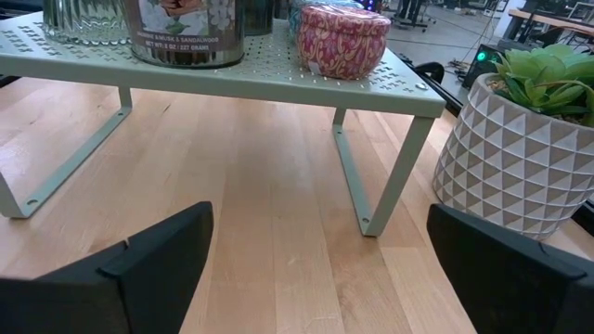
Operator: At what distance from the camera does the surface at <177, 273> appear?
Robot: Roughly 81 millimetres from the viewpoint.
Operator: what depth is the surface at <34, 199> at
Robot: I'd estimate 253 millimetres.
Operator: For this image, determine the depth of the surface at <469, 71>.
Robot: It's roughly 3046 millimetres from the lens.
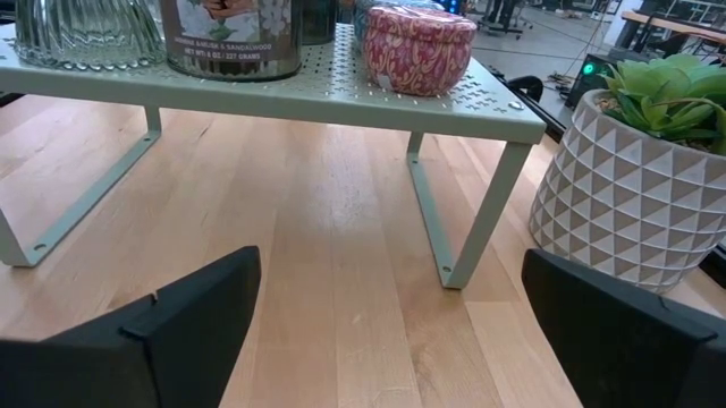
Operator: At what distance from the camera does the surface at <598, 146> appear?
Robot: Roughly 261 millimetres from the viewpoint.
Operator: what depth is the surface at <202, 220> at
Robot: I'd estimate 298 millimetres.
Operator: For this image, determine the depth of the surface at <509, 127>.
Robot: It's roughly 193 millimetres from the lens.
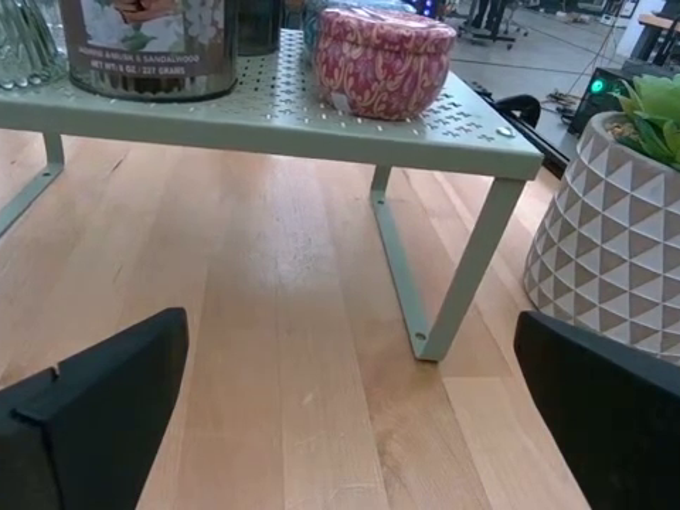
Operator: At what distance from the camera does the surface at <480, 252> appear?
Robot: Roughly 225 millimetres from the viewpoint.
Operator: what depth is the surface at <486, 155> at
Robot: I'd estimate 195 millimetres.
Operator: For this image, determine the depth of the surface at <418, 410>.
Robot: It's roughly 246 millimetres from the lens.
